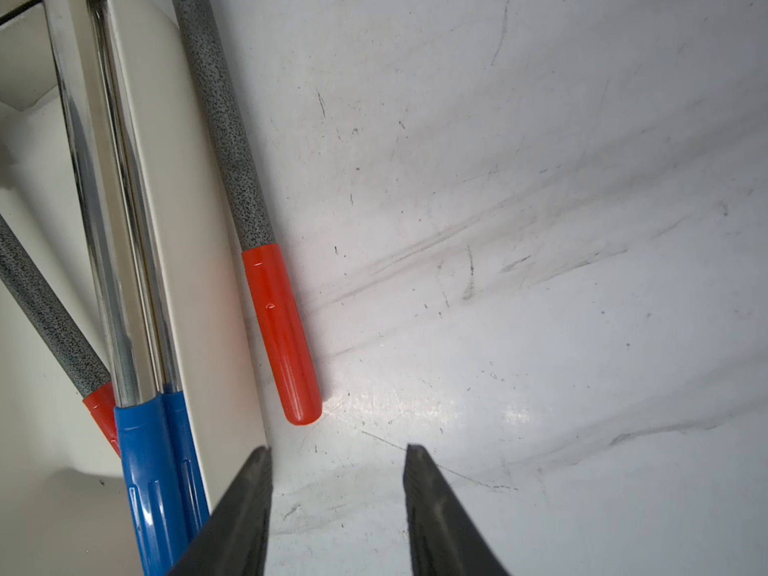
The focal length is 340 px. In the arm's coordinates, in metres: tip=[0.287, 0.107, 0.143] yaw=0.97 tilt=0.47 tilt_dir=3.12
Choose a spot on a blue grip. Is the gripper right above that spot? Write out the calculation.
Blue grip: pixel (154, 496)
Where the gripper would land: (396, 340)
Offset right in the image: about -0.129 m
Offset up in the image: about -0.079 m
Image right, in the arm's axes = (cos(yaw), sin(yaw)) = (cos(0.97), sin(0.97)) = (0.565, 0.825)
Image up, in the arm's axes = (-sin(yaw), cos(yaw)) = (-0.825, 0.565)
Move = offset right * image right + offset up * image up = -0.129 * (0.565, 0.825) + (-0.079) * (-0.825, 0.565) = (-0.008, -0.151) m
Goal = tip + move = (0.287, 0.107) + (-0.008, -0.151) = (0.279, -0.044) m
Distance to move = sqrt((-0.008)^2 + (-0.151)^2) = 0.151 m
Lined up (within 0.02 m)? 0.151 >= 0.02, so no
